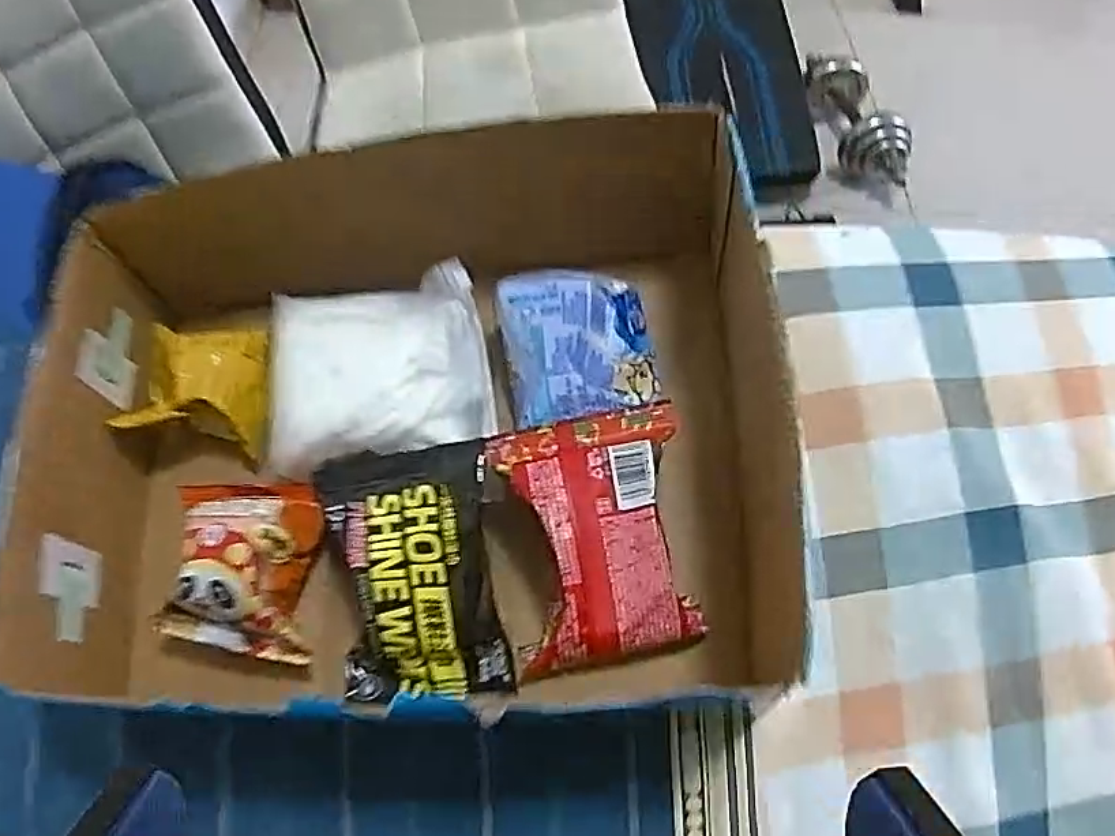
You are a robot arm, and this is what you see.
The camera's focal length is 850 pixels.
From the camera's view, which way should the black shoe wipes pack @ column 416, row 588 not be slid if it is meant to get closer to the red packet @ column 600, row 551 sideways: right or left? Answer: left
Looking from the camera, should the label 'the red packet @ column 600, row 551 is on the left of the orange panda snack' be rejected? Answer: yes
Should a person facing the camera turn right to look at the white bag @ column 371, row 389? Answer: yes
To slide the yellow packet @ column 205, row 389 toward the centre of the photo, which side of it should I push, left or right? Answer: left
